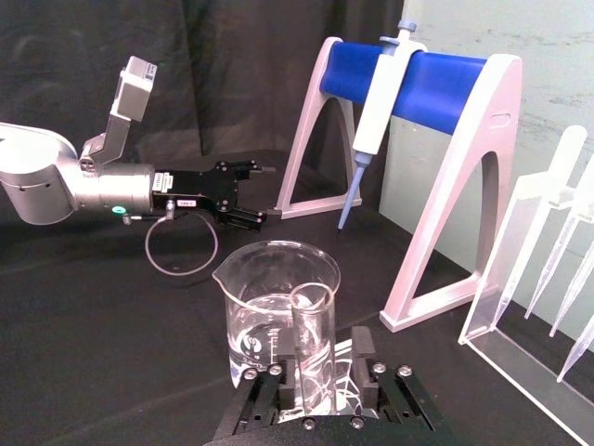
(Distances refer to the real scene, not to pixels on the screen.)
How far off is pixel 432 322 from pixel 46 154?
1.480 feet

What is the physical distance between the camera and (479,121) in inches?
12.15

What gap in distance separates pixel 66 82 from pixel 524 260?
0.786m

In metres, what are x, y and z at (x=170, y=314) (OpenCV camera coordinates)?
(-0.140, 0.101, 0.404)

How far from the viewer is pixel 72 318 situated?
39.2 cm

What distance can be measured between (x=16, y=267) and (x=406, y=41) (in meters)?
0.536

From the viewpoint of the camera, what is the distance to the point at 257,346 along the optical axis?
0.267 m

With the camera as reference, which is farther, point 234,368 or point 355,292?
point 355,292

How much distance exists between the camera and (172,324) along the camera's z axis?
1.282 feet

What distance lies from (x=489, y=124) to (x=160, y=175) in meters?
0.347

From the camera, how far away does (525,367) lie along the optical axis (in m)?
0.355

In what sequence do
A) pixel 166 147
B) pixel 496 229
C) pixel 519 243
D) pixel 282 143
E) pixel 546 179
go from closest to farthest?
pixel 546 179 < pixel 519 243 < pixel 496 229 < pixel 166 147 < pixel 282 143

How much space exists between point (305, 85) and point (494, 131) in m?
0.639

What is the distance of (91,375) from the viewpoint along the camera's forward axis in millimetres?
333

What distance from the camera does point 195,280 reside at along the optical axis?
1.500 feet

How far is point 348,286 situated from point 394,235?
0.156m

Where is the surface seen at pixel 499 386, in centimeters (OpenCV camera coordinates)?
(19.2, 15.3, 34.2)

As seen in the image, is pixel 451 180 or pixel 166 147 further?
pixel 166 147

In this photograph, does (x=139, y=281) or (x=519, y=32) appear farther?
(x=519, y=32)

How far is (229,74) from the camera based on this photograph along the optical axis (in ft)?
2.672

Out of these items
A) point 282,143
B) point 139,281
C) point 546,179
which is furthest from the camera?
point 282,143

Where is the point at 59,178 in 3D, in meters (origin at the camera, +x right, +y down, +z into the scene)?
(-0.248, -0.047, 0.380)

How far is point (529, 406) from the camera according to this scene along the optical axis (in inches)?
12.77
